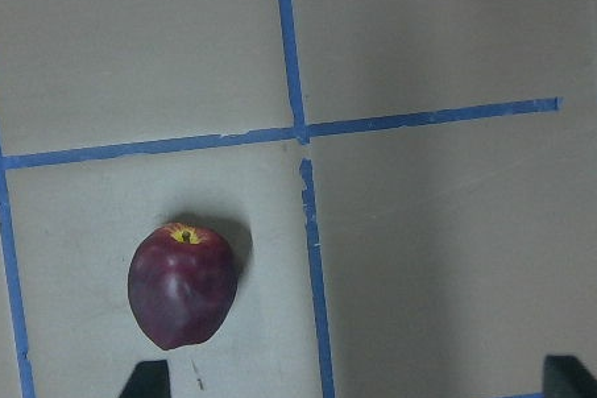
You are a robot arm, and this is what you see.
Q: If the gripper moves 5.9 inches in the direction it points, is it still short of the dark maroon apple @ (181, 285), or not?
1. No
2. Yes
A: 2.
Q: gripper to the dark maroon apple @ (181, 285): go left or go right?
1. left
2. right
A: 1.
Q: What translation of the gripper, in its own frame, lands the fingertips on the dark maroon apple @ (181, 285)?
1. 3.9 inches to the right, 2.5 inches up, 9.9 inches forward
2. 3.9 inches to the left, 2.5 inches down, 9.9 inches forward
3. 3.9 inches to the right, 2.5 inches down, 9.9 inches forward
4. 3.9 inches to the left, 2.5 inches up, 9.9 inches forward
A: 2.
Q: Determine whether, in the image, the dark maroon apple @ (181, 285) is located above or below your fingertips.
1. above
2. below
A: 1.
